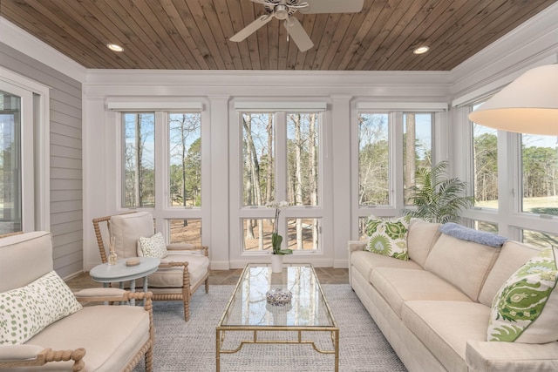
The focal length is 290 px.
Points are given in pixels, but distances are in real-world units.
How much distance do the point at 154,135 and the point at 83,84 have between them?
1141mm

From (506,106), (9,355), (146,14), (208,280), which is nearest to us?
(506,106)

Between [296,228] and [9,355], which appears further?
[296,228]

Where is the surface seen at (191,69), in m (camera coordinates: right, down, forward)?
(-1.22, -1.63, 3.98)

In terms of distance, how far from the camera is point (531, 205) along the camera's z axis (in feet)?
10.0

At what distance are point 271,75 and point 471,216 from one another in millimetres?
3363

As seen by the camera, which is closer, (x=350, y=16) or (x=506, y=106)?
(x=506, y=106)

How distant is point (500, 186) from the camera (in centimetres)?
333

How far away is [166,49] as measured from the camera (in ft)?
11.0

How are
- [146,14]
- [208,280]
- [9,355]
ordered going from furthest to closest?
[208,280], [146,14], [9,355]

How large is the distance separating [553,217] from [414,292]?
6.51ft

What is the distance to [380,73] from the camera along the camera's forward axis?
4121 millimetres

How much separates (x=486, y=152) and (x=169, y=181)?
438 cm

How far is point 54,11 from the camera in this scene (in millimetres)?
2633

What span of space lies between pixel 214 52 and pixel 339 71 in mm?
1758

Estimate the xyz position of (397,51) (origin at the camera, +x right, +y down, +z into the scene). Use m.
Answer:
(1.44, -1.64, 3.47)

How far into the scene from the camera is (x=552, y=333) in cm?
121

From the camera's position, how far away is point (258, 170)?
4301mm

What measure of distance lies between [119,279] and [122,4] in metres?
2.34

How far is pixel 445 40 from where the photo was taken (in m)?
3.20

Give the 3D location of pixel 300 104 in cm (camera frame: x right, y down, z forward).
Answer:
(30, -117, 406)

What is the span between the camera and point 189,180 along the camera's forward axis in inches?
168
